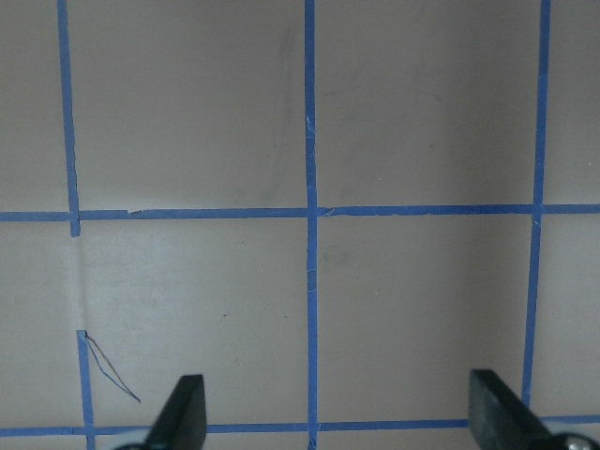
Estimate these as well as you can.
> What depth would a depth sensor at the camera report for point 537,319, in inches?
18.7
> what is distance of point 226,117 to the camera
Answer in inches.
17.4
> Camera-to-point 315,249 range, in inches?
18.1
> Checking: how far is point 375,292 from my camera right now, in inches?
18.4
> What is the distance between the camera and point 366,35, in inches?
17.1
